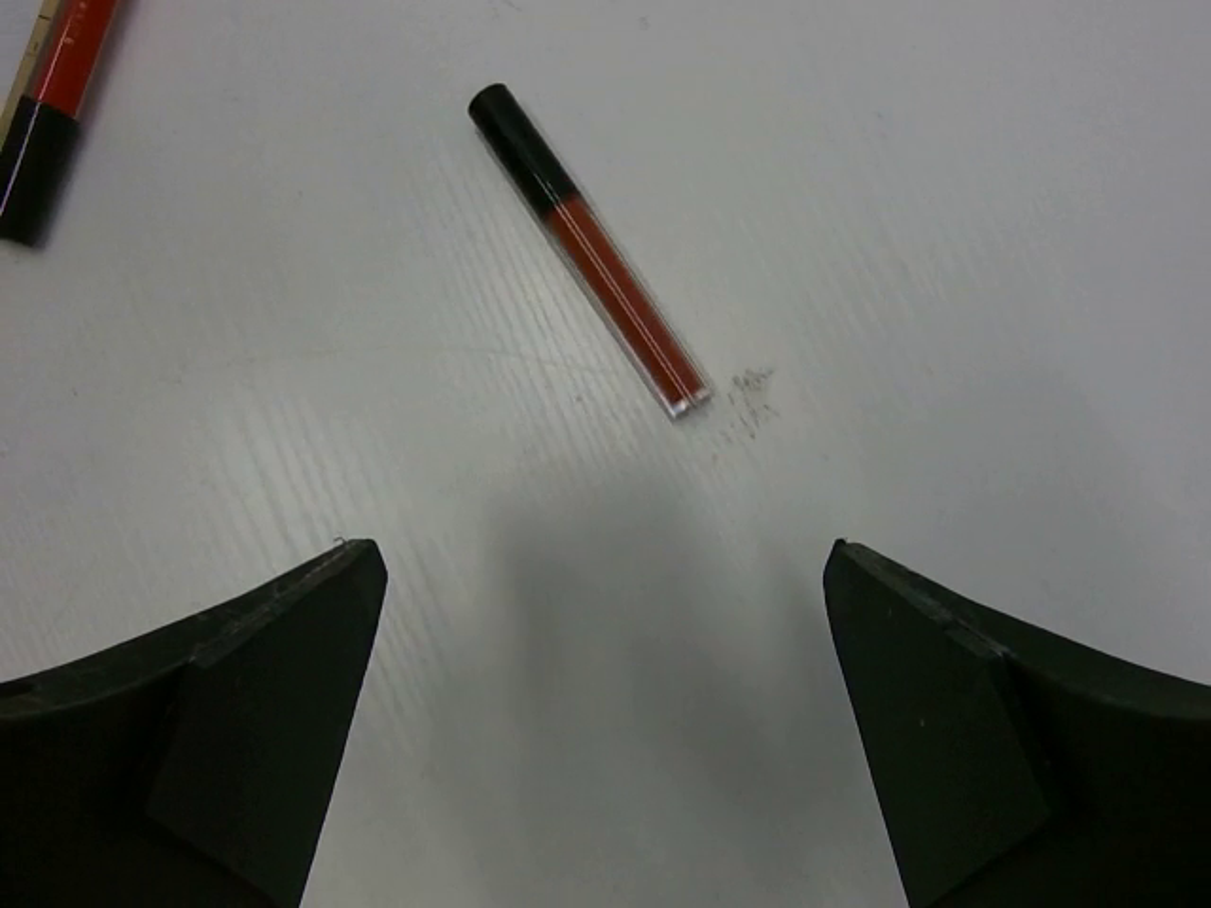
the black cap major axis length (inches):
1.5
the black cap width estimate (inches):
0.5
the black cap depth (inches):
7.8
